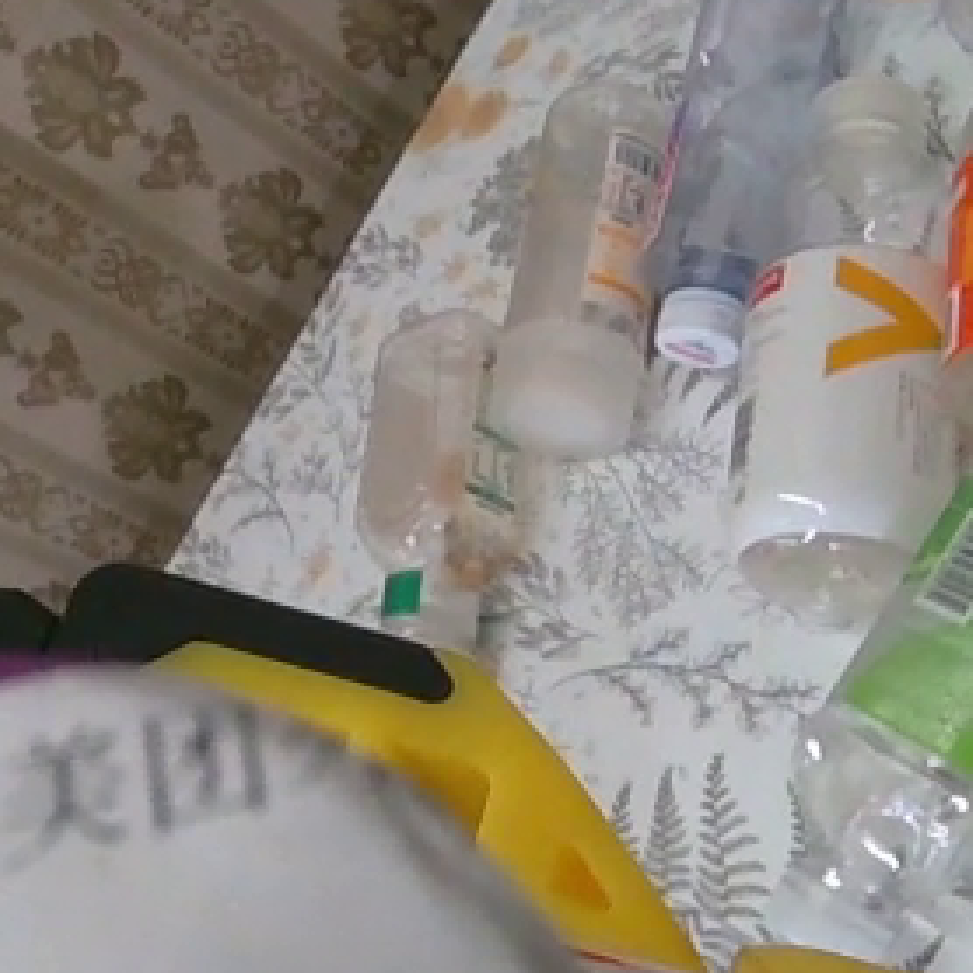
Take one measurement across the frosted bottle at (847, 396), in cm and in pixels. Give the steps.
True size ≈ 19.5 cm
Edge pixels: (831, 625), (871, 77)
Size in the image = √((871 - 831)² + (625 - 77)²) = 549 px
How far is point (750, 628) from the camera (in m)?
0.47
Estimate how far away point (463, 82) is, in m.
0.76
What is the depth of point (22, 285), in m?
0.76
